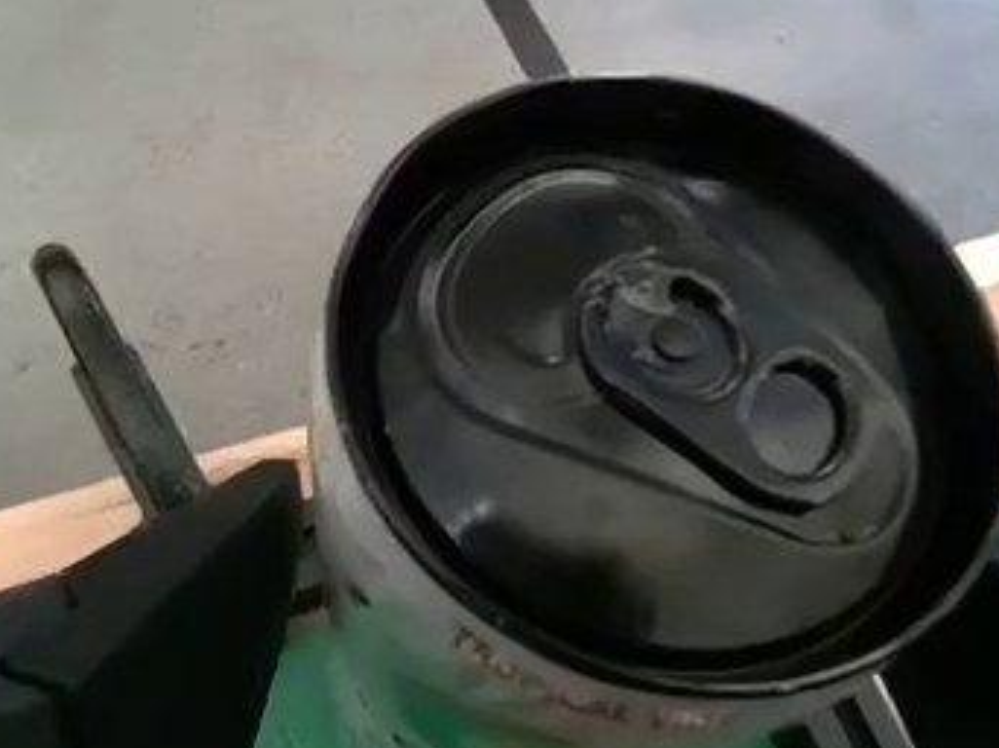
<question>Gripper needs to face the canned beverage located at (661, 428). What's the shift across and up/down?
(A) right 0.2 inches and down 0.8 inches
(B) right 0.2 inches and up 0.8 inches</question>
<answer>(B)</answer>
